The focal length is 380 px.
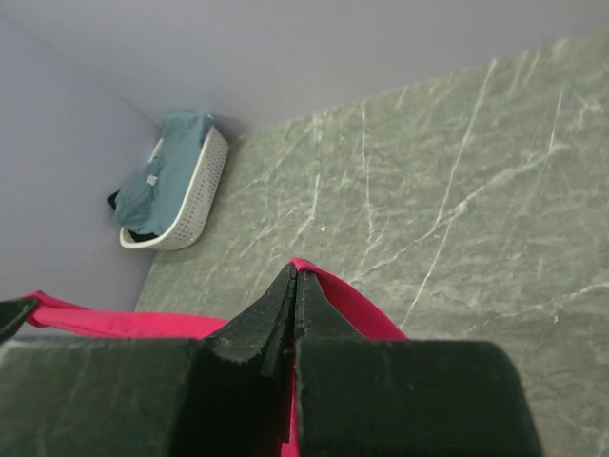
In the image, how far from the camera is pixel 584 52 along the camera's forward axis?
1.718ft

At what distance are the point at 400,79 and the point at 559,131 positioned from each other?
11.66 inches

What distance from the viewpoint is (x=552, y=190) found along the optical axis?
46.8 cm

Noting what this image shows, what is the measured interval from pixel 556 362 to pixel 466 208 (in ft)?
0.719

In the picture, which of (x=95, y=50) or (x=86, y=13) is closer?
(x=86, y=13)

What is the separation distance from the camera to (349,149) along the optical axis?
2.324ft

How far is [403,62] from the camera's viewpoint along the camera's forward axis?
2.155 feet

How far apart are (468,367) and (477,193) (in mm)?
541

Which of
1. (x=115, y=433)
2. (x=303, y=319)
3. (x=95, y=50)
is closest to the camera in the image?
(x=115, y=433)

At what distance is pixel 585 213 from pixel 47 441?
1.748 ft

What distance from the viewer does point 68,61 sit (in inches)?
33.49

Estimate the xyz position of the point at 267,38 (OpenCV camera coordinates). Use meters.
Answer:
(-0.080, -0.341, 0.674)

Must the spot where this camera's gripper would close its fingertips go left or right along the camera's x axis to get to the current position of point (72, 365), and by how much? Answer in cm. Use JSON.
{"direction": "left", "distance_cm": 1.6}

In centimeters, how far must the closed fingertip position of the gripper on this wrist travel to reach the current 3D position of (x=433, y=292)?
39.3

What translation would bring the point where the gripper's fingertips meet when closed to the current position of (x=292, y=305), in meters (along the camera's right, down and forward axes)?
(0.000, 0.003, -0.046)

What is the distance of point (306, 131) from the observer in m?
0.808

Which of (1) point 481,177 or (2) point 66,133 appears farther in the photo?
(2) point 66,133

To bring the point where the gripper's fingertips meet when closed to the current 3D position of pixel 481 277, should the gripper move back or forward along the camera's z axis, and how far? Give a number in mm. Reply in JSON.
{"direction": "forward", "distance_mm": 322}

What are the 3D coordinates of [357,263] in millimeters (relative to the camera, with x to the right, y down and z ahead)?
(71, 57, 586)

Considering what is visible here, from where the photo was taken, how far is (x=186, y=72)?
80.4cm

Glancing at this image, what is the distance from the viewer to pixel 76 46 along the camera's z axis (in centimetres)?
80.4

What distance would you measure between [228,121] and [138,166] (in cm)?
27.2

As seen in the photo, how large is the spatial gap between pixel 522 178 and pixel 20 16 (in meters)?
0.984

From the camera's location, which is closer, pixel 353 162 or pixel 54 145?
pixel 353 162

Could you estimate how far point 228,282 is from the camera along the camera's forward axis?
0.738 meters

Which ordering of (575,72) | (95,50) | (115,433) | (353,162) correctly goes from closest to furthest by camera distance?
(115,433)
(575,72)
(353,162)
(95,50)

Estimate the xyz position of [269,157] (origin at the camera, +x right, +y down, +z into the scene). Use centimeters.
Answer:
(-9.5, -15.6, 84.4)
